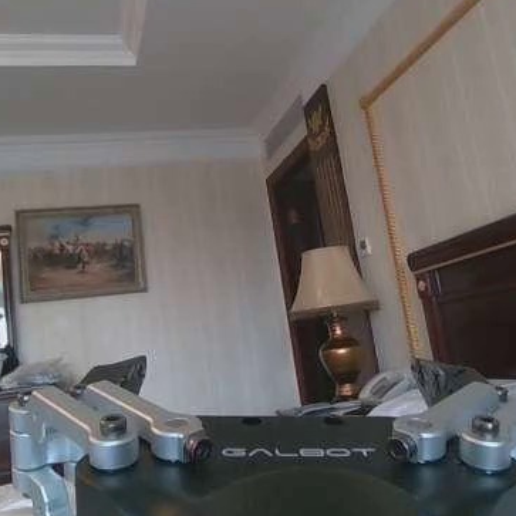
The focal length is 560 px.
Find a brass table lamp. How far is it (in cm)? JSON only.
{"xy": [333, 289], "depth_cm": 261.5}
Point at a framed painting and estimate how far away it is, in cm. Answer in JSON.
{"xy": [77, 250], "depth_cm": 372.0}
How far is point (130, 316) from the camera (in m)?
3.73
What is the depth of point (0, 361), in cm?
311.1
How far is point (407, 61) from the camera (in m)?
2.35
